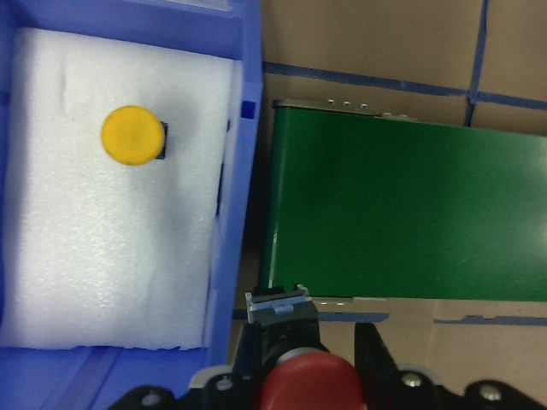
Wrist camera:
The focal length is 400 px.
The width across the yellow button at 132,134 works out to four centimetres.
